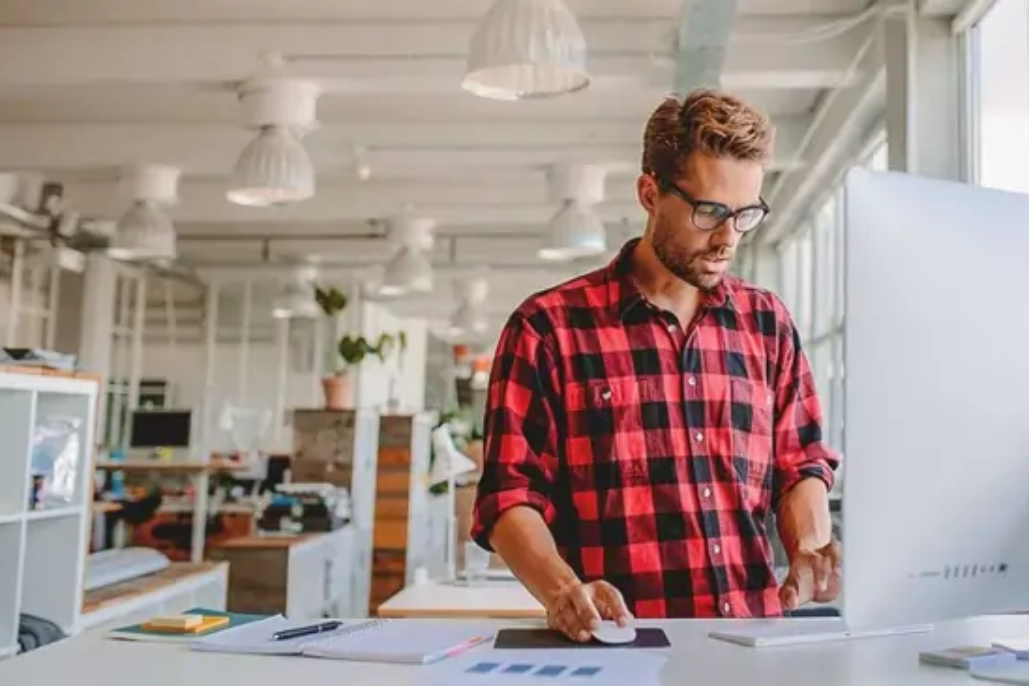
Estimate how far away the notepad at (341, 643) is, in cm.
132.6
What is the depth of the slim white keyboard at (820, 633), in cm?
140.4
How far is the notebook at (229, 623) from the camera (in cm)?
138.3
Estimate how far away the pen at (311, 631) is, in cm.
140.3
